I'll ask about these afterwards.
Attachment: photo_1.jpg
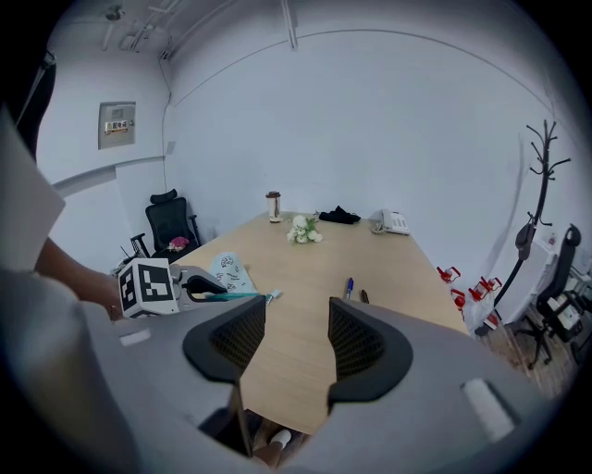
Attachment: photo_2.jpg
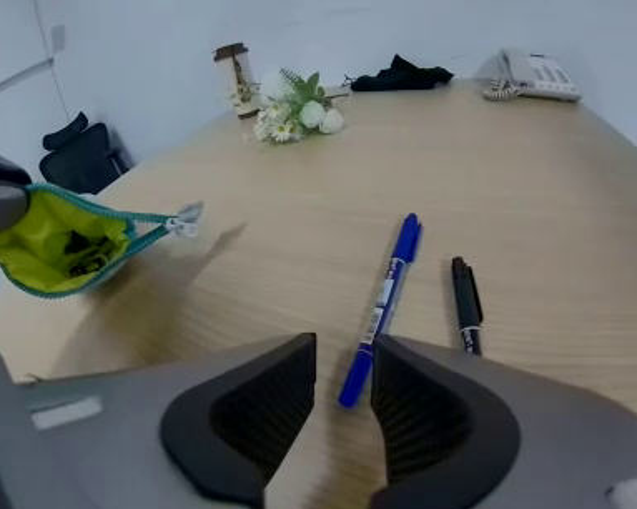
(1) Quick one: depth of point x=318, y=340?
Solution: 15.0 cm
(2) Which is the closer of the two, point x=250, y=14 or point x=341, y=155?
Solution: Point x=341, y=155
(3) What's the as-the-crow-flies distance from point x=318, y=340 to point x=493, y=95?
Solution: 53.5 cm
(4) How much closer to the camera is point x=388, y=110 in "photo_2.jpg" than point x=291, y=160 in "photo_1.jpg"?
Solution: 50.3 cm
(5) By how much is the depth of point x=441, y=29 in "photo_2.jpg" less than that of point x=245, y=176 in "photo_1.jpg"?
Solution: 65.5 cm
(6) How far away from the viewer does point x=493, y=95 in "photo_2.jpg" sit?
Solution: 36.2 cm
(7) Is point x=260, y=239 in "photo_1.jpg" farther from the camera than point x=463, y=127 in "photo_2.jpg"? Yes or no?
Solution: Yes
